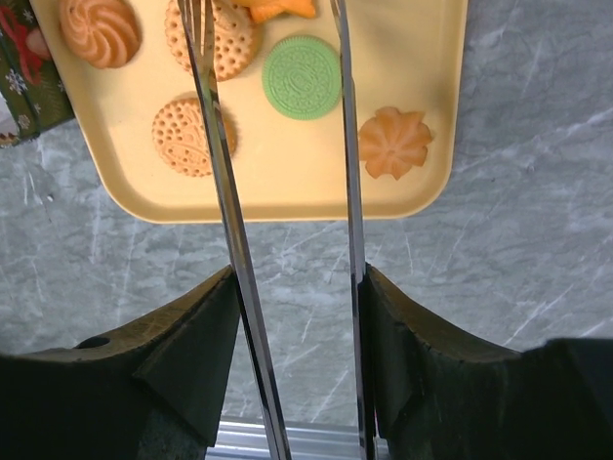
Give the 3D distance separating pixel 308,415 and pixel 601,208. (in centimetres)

31.1

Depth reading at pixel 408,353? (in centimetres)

7.2

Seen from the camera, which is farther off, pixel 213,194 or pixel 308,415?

pixel 308,415

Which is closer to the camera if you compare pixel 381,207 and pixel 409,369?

pixel 409,369

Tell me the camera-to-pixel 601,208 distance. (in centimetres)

23.5

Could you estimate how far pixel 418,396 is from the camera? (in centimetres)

6.4

